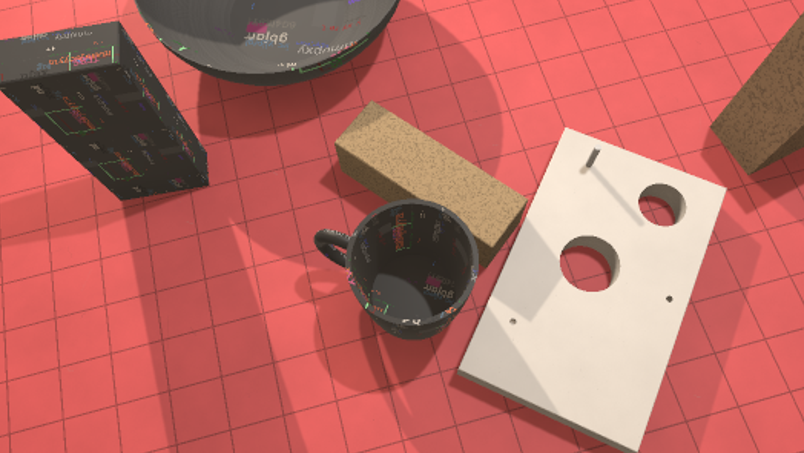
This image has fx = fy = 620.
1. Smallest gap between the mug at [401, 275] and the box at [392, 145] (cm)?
~0.9 centimeters
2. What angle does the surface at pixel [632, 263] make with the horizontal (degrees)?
~0 degrees
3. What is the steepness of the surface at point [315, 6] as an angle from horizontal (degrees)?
~0 degrees
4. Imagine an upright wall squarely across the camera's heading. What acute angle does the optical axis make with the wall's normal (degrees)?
~68 degrees
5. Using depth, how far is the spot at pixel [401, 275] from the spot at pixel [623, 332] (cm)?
~16.8 centimeters
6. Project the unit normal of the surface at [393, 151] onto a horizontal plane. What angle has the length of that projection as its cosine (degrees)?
~90 degrees
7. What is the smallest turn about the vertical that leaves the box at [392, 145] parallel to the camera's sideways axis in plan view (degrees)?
~37 degrees
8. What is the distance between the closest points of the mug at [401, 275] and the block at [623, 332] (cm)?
~1.6 centimeters
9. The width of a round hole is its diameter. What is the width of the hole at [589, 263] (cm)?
~4.4 centimeters
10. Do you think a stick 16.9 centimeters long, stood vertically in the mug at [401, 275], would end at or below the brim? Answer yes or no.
no
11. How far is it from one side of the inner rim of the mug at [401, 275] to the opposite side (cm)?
~7.9 centimeters
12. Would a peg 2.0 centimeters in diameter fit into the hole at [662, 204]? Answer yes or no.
yes
